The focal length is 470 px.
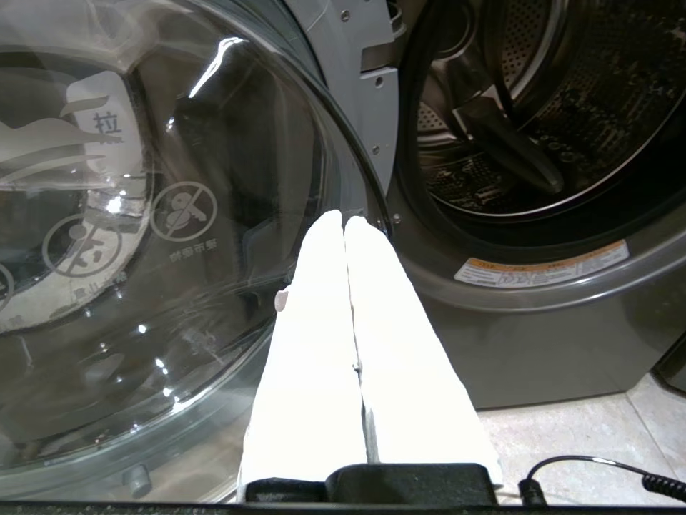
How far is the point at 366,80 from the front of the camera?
1.168ft

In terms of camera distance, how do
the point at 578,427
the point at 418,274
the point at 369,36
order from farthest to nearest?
the point at 578,427, the point at 418,274, the point at 369,36

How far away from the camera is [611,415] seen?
34.12 inches

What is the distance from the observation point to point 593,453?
31.93 inches

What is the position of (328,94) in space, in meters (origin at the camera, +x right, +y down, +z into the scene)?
(-0.011, -0.114, 0.325)

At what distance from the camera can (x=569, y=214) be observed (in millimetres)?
684

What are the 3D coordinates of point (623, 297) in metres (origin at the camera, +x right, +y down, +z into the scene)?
(0.391, 0.056, 0.685)

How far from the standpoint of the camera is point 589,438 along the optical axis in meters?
0.832

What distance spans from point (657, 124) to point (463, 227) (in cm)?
31.3

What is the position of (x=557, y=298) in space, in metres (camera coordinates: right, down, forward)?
(0.293, 0.056, 0.664)

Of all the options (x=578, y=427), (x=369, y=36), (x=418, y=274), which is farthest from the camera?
(x=578, y=427)

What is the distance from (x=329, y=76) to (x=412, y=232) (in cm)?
28.7

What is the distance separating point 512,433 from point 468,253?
15.27 inches

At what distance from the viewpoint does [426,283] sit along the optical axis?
2.011 ft

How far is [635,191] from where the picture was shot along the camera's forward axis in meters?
0.658

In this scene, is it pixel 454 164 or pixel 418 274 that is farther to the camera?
pixel 454 164

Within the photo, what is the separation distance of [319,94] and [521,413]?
739 millimetres

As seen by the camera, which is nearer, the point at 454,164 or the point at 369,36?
the point at 369,36

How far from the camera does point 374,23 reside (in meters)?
0.336

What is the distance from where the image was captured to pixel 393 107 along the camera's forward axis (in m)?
0.389

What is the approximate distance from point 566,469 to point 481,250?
0.430 meters

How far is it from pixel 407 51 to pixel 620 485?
0.756 metres
